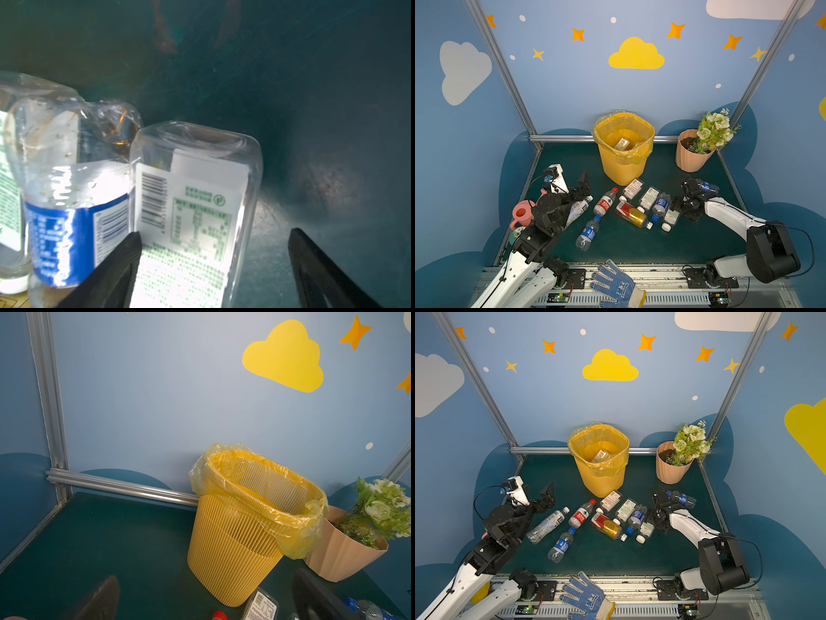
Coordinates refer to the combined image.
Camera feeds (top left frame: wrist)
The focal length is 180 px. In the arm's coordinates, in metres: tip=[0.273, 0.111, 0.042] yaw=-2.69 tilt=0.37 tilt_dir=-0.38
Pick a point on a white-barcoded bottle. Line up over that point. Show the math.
White-barcoded bottle: pixel (195, 201)
Going straight down, the gripper lands at: (207, 238)
Gap right in the picture ≈ -0.003 m
Gap up in the picture ≈ 0.025 m
Picture right, in the arm's axes = (cos(yaw), sin(yaw)) = (cos(-2.69), sin(-2.69)) = (-0.900, -0.436)
Picture up, in the arm's axes = (-sin(yaw), cos(yaw)) = (0.436, -0.900)
Move = gap right * picture right + gap up * picture up = -0.003 * (-0.900, -0.436) + 0.025 * (0.436, -0.900) = (0.014, -0.021) m
Goal = tip + move = (0.273, 0.111) + (0.014, -0.021) = (0.287, 0.090) m
Distance to move = sqrt(0.014^2 + (-0.021)^2) = 0.025 m
Lined up before the move (within 0.02 m)? 0.025 >= 0.02, so no
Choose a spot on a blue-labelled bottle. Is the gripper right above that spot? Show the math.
Blue-labelled bottle: pixel (74, 212)
Going straight down, the gripper lands at: (207, 238)
Gap right in the picture ≈ -0.061 m
Gap up in the picture ≈ 0.018 m
Picture right, in the arm's axes = (cos(yaw), sin(yaw)) = (cos(-2.69), sin(-2.69)) = (-0.900, -0.436)
Picture up, in the arm's axes = (-sin(yaw), cos(yaw)) = (0.436, -0.900)
Move = gap right * picture right + gap up * picture up = -0.061 * (-0.900, -0.436) + 0.018 * (0.436, -0.900) = (0.063, 0.010) m
Goal = tip + move = (0.273, 0.111) + (0.063, 0.010) = (0.336, 0.121) m
Distance to move = sqrt(0.063^2 + 0.010^2) = 0.064 m
Lined up (within 0.02 m)? 0.064 >= 0.02, so no
